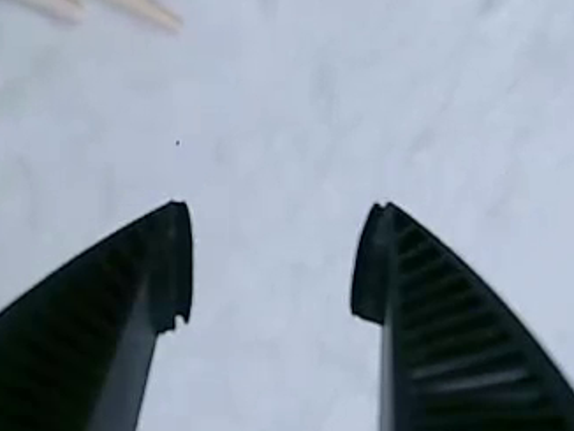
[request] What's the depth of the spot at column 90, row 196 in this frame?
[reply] About 23.5 cm.
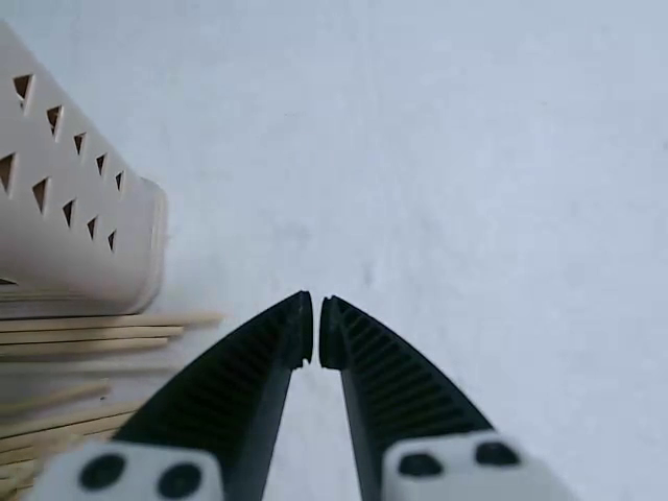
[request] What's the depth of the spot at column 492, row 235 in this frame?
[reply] About 24.0 cm.
